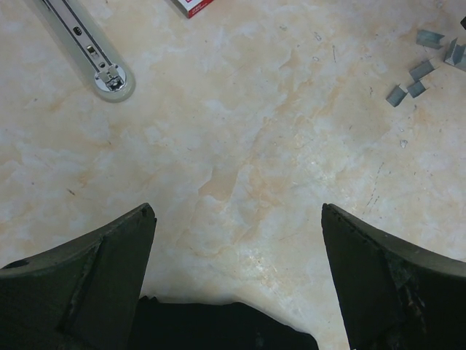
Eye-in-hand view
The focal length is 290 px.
[request] Along the direction of approach, how far does the red-and-white box located at [190, 10] lie ahead of the tips, in centimeters?
[reply] 21.7 cm.
[request] Is the pointing axis of your fingers within 4 cm of the red-and-white box located at [190, 10]?
[reply] Nope.
